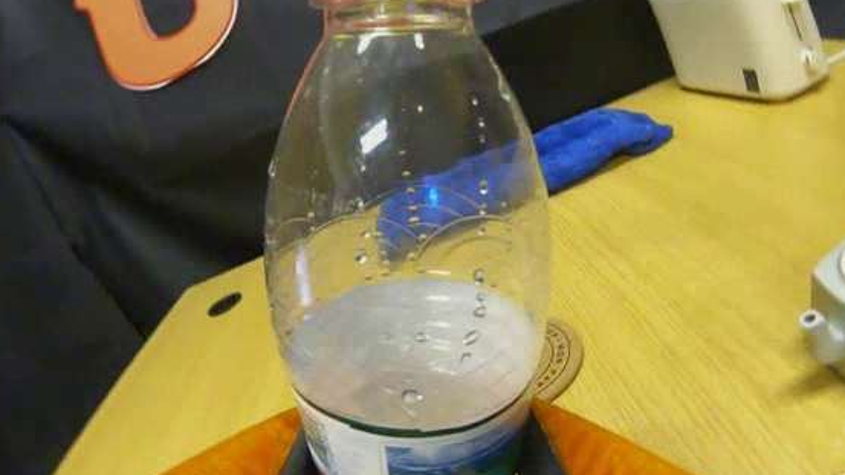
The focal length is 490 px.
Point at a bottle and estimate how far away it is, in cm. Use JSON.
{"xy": [408, 194], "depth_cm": 8.4}
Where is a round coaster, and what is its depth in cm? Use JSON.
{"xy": [558, 370], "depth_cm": 23.9}
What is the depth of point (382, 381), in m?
0.09
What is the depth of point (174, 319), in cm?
57.7
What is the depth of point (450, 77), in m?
0.09
